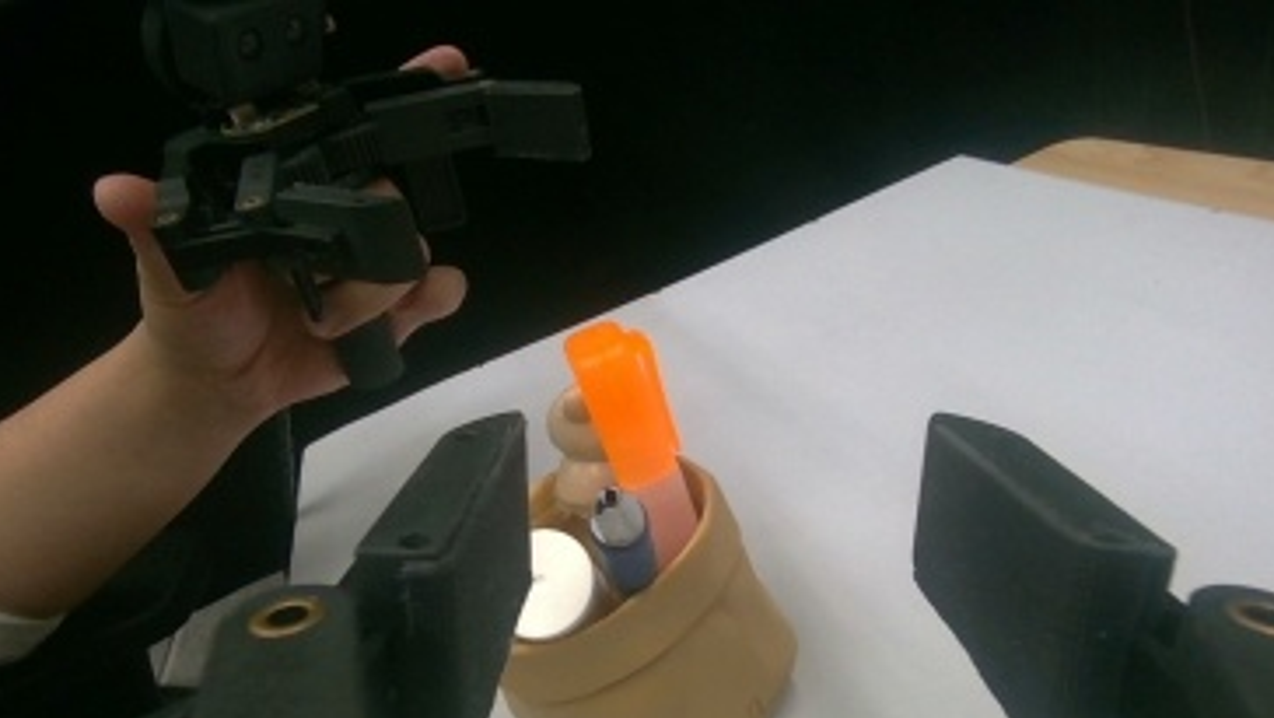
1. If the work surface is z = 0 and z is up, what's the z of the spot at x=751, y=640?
Its height is 3.6 cm.
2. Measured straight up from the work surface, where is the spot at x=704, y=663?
It's 4.6 cm up.
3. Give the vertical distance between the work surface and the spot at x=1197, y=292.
Its height is 0.0 cm.
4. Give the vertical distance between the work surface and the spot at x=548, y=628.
It's 8.1 cm up.
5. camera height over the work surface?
The camera is at 20.0 cm.
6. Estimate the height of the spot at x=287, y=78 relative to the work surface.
Its height is 19.5 cm.
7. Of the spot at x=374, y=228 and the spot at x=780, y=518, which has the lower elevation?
The spot at x=780, y=518 is lower.
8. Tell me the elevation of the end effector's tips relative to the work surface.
The tips are 13.4 cm up.
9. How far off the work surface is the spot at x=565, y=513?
Its height is 6.7 cm.
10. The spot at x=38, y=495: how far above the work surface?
Its height is 8.1 cm.
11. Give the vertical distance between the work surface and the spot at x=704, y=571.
It's 6.9 cm up.
